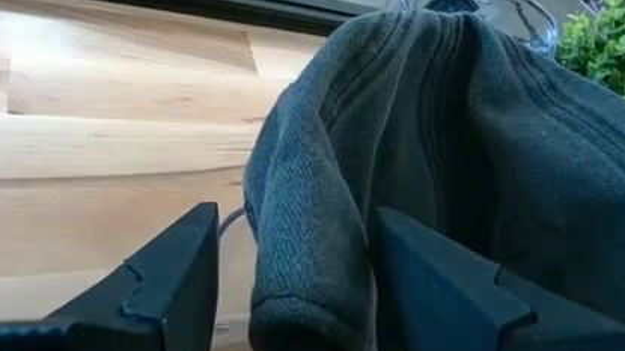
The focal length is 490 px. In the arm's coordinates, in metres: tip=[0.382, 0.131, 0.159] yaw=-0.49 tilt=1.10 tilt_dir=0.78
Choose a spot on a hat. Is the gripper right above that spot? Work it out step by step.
Hat: pixel (301, 305)
Going straight down, the gripper lands at: (302, 226)
Gap right in the image: about -0.003 m
Gap up in the image: about -0.020 m
Image right, in the arm's axes = (cos(yaw), sin(yaw)) = (cos(-0.49), sin(-0.49)) = (0.882, -0.471)
Image up, in the arm's axes = (-sin(yaw), cos(yaw)) = (0.471, 0.882)
Move = gap right * image right + gap up * image up = -0.003 * (0.882, -0.471) + (-0.020) * (0.471, 0.882) = (-0.012, -0.016) m
Goal = tip + move = (0.382, 0.131) + (-0.012, -0.016) = (0.370, 0.115) m
Distance to move = sqrt((-0.012)^2 + (-0.016)^2) = 0.02000 m
Lined up (within 0.02 m)? 0.02000 >= 0.02, so no
